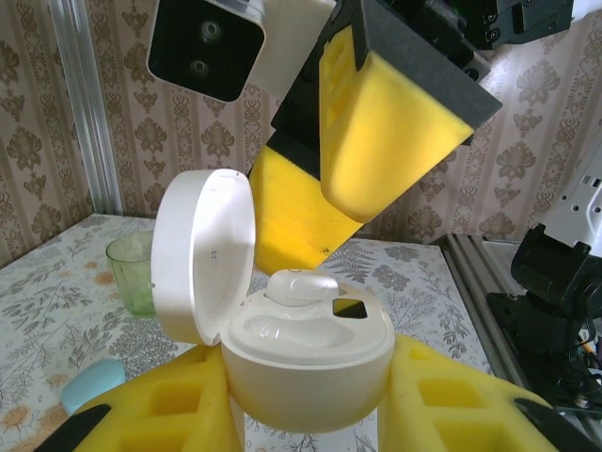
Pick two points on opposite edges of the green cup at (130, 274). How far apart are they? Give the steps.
Real size: about 10.2 cm
Edges: (129, 235), (131, 313)
Size in the image = sqrt((131 - 129)^2 + (313 - 235)^2) = 78 px
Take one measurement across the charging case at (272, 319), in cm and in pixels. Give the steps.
Real size: about 5.9 cm
Edges: (158, 212), (370, 411)
Size in the image = sqrt((370 - 158)^2 + (411 - 212)^2) = 291 px
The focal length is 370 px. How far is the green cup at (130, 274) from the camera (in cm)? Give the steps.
Distance = focal length * real size / size in the image = 370 * 10.2 / 78 = 48.4 cm
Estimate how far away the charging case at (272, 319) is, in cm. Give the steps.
Distance = focal length * real size / size in the image = 370 * 5.9 / 291 = 7.5 cm
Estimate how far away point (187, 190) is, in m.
0.07
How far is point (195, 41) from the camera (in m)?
0.15
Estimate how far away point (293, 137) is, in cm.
17.1
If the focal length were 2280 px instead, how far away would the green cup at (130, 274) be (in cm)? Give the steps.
Distance = focal length * real size / size in the image = 2280 * 10.2 / 78 = 298.2 cm
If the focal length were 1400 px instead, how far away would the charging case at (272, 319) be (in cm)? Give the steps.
Distance = focal length * real size / size in the image = 1400 * 5.9 / 291 = 28.4 cm
